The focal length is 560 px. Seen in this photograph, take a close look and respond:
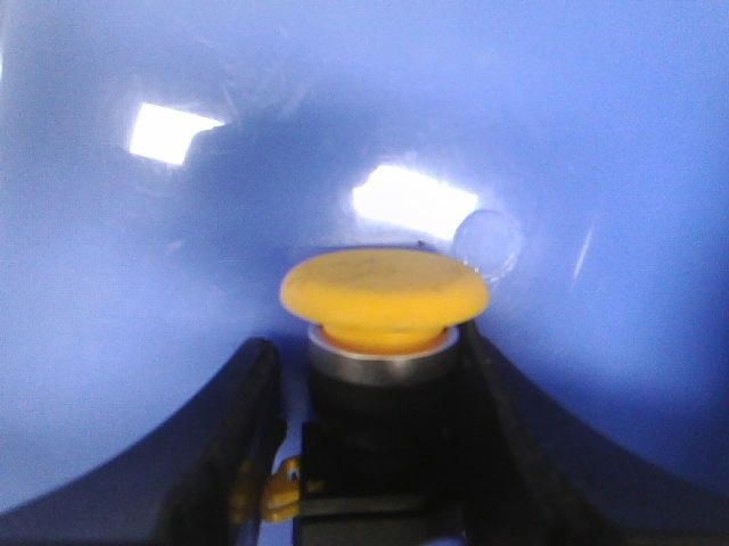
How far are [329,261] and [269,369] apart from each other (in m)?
0.026

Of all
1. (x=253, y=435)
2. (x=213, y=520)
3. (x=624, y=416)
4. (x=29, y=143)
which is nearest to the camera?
(x=213, y=520)

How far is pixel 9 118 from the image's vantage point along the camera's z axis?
11.6 centimetres

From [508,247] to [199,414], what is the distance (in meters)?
0.077

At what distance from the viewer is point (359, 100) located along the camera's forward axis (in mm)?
124

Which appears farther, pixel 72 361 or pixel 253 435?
pixel 72 361

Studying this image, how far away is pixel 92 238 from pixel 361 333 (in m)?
0.063

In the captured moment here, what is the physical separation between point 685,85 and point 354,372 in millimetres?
101

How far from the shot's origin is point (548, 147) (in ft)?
0.426

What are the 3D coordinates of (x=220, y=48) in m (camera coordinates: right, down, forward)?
(-0.031, -0.043, 0.120)

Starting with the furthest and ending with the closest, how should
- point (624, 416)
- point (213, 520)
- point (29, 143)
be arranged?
point (624, 416), point (29, 143), point (213, 520)

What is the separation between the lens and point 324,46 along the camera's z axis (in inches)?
4.81

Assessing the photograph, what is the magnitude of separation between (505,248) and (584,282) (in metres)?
0.021

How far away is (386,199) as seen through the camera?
0.127 m

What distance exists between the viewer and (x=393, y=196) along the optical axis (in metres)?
0.127

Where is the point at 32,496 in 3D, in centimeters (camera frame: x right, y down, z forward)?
(-7.4, 5.5, 12.4)

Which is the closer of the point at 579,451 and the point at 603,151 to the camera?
the point at 579,451

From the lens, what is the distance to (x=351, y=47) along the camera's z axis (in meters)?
0.123

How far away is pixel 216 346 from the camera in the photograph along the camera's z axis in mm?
126

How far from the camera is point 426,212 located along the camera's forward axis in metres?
0.128

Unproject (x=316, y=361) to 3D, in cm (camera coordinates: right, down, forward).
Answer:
(-0.9, 2.2, 10.6)

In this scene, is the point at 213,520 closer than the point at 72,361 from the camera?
Yes

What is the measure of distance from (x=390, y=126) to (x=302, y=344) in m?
0.053
